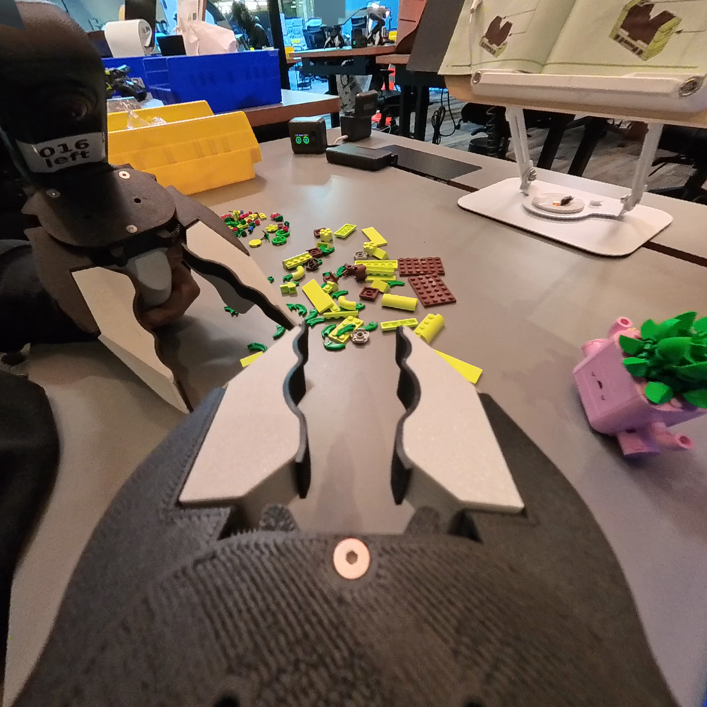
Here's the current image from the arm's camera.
### Depth to the point at [225, 31], please. Tell me briefly.
Roughly 81.0 cm from the viewpoint.

### Quick one: depth of the point at [545, 343]? Tell me briefly.
Maybe 24.2 cm.

### Next, the distance between the point at [129, 229] and the point at [225, 31]. Tell me briefly.
Close to 103.8 cm.

### whether the point at [670, 533] is farther from the viewer than the point at [85, 199]
Yes or no?
no

### Compute the norm of the vector from the point at [572, 678] to the point at [670, 533]. Tell me briefly.
I get 17.8 cm.

### Which one is more distant from the lens: the point at [129, 229] or the point at [572, 678]? Tell me briefly.
The point at [129, 229].

### Let me know the depth of the point at [190, 173]. Tell me briefly.
The point at [190, 173] sits about 50.6 cm away.

### I'm wondering how far the point at [190, 173] is from the point at [545, 343]. Tell me briefly.
They're about 58.9 cm apart.

